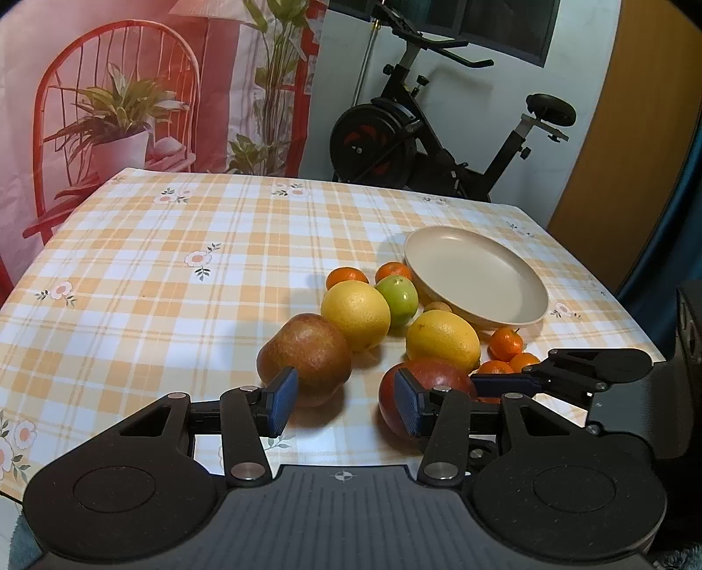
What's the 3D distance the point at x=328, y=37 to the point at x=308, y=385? 1616 mm
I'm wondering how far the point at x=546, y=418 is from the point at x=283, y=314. 248 mm
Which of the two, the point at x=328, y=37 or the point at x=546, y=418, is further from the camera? the point at x=328, y=37
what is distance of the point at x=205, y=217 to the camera 402 mm
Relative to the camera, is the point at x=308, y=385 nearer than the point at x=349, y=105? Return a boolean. true
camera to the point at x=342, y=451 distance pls 206 mm
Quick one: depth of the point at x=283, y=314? 296 mm
